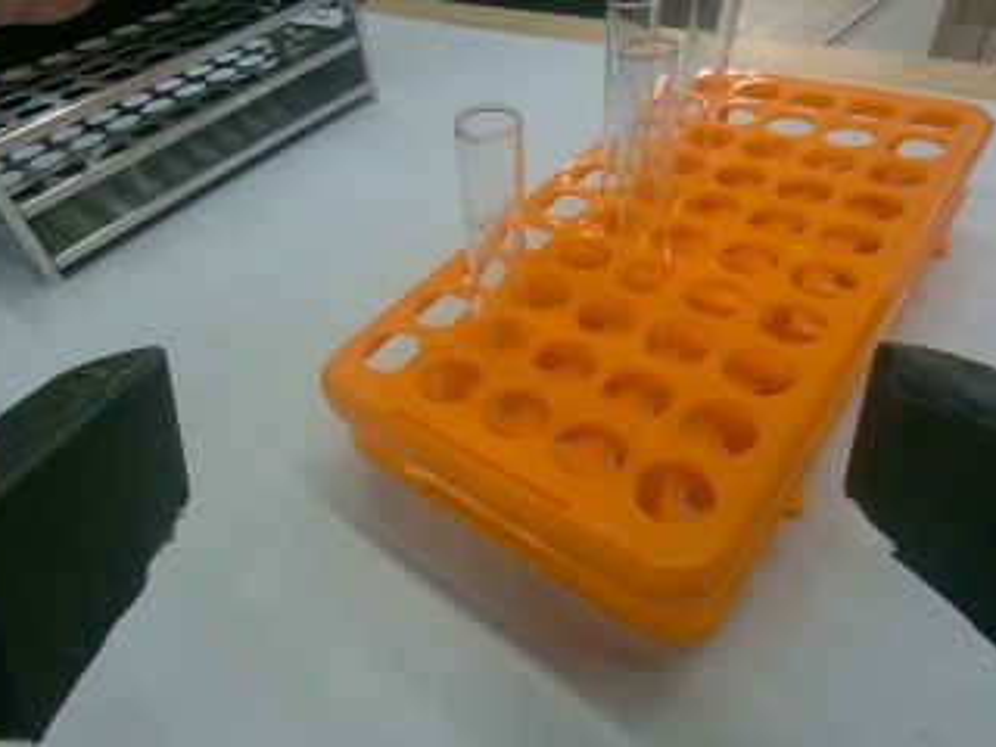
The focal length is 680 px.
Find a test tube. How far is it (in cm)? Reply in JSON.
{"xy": [487, 122], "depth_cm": 15.1}
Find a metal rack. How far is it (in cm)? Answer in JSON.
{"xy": [66, 147], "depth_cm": 34.5}
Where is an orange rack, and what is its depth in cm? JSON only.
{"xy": [614, 443], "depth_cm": 16.9}
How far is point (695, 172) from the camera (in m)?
0.246
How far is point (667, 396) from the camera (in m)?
0.175
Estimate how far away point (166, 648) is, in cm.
19.3
